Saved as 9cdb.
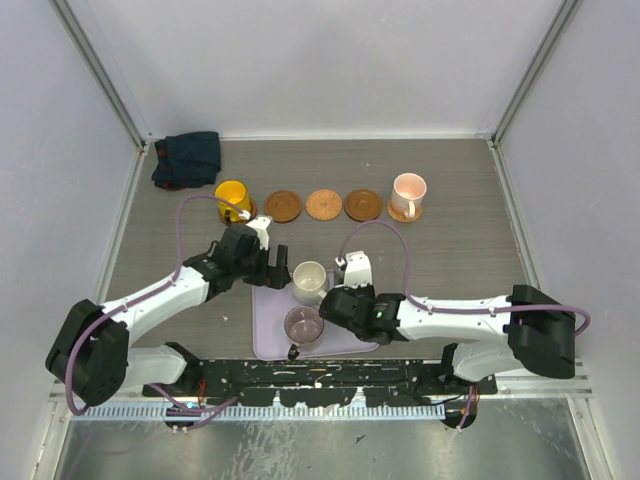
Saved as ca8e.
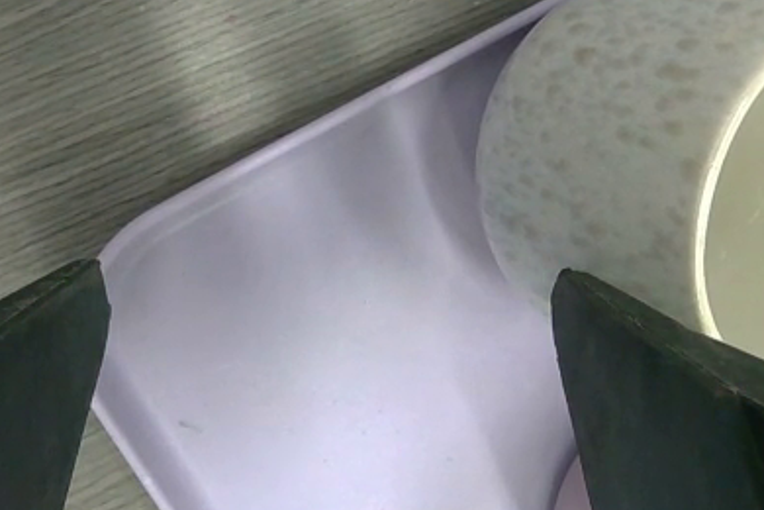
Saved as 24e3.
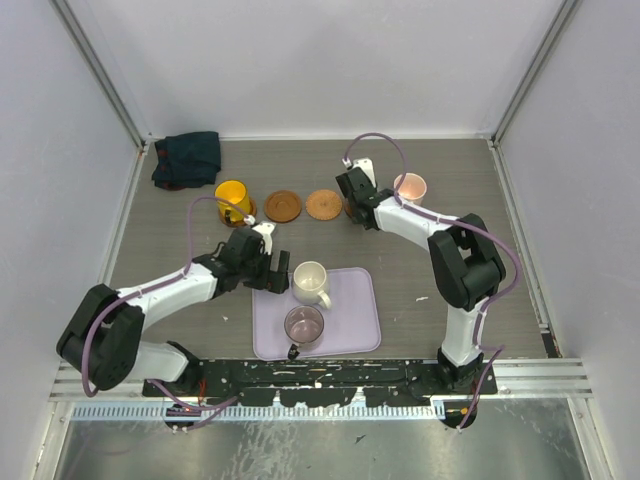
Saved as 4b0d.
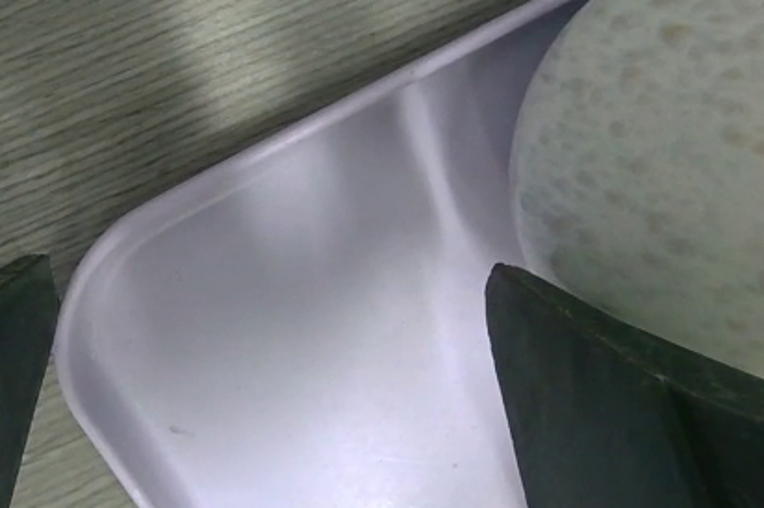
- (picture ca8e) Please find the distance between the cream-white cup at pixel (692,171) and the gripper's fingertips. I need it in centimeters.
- Approx. 6.8 cm
